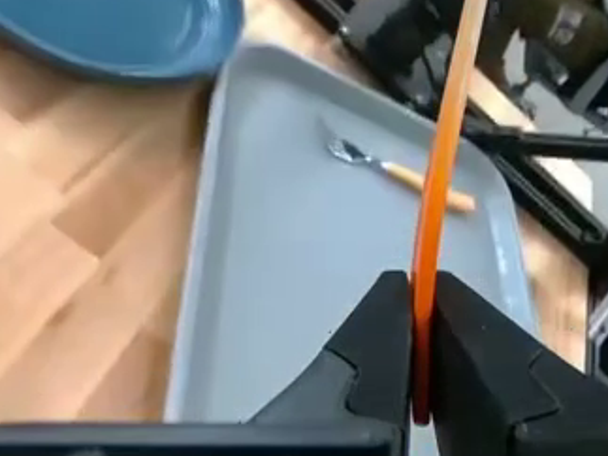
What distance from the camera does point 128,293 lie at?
1.321 ft

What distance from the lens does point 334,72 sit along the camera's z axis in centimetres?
58.9

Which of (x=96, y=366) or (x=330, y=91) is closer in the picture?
(x=96, y=366)

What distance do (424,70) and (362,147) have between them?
0.476 feet

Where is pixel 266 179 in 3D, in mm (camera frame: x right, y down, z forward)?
(-30, -40, 507)

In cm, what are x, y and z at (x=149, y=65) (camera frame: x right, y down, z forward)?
(-12.1, -12.9, 48.9)

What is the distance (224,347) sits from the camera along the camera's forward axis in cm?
41.9

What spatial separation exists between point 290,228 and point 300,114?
128mm

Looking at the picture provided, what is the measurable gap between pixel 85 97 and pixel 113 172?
0.063 meters

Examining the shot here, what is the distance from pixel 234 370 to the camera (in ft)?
1.366

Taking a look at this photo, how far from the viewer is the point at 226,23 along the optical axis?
0.529 meters

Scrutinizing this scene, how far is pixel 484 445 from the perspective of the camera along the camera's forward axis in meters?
0.068

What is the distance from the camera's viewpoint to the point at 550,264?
2.278 feet

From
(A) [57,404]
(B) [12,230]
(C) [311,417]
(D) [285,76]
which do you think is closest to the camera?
(C) [311,417]

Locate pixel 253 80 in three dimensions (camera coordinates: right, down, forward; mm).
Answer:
(-45, -134, 551)

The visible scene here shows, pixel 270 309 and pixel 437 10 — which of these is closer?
pixel 270 309

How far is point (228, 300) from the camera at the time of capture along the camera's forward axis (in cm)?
43.8

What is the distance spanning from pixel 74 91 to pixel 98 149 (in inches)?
1.95

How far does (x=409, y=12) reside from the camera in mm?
629

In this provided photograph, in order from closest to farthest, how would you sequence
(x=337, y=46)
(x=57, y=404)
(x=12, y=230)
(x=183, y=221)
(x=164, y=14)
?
1. (x=57, y=404)
2. (x=12, y=230)
3. (x=183, y=221)
4. (x=164, y=14)
5. (x=337, y=46)

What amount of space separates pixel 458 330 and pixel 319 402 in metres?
0.026

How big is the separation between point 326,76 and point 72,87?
236 millimetres

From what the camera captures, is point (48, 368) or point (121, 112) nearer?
point (48, 368)
